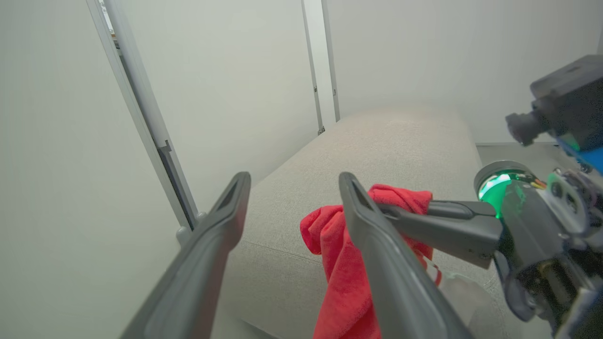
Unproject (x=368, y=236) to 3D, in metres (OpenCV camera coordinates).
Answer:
(0.022, 0.024, 0.076)

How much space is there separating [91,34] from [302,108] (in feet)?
3.250

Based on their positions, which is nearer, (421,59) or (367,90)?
(421,59)

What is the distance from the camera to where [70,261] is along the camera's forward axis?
47.0cm

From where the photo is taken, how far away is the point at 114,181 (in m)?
0.547

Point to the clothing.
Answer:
[339, 263]

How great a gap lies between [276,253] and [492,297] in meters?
0.312

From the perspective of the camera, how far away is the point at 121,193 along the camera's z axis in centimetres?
56.2

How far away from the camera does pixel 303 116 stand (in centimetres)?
138.2

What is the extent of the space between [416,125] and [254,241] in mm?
681

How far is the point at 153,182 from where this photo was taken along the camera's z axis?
634mm

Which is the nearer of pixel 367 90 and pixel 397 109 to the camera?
pixel 397 109

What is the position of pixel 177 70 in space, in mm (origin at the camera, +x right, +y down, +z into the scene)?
(-373, -279, 680)

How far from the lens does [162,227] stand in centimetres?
65.8

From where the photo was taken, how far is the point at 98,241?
517mm

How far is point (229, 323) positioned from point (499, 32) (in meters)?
1.465

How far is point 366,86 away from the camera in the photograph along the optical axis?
1.255 metres

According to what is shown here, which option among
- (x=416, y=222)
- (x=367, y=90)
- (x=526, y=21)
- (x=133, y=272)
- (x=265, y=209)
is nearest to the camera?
(x=416, y=222)
